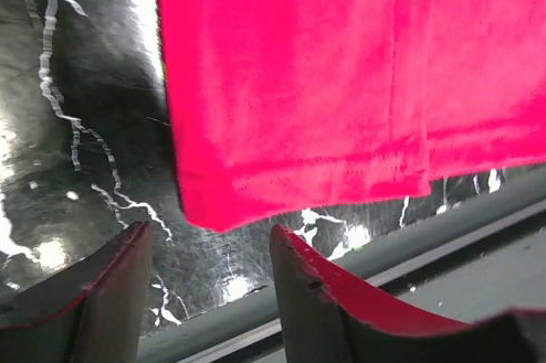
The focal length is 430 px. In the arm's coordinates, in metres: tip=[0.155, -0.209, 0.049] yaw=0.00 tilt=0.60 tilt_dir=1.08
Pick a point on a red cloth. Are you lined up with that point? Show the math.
Red cloth: at (360, 54)
Going straight down, the gripper lands at: (187, 201)
Error right in the picture ≈ 0.076 m
Error up in the picture ≈ 0.058 m
Picture right, in the arm's axes = (cos(yaw), sin(yaw)) = (cos(0.00), sin(0.00)) = (1.000, 0.000)
Picture up, in the arm's axes = (-sin(yaw), cos(yaw)) = (0.000, 1.000)
Move = error right × picture right + error up × picture up = 0.076 × (1.000, 0.000) + 0.058 × (0.000, 1.000) = (0.076, 0.058) m
New position = tip + move = (0.155, -0.209) + (0.076, 0.058) = (0.231, -0.151) m
Distance to move = √(0.076² + 0.058²) = 0.096 m
Lined up (within 0.02 m)? 0.096 ≥ 0.02, so no
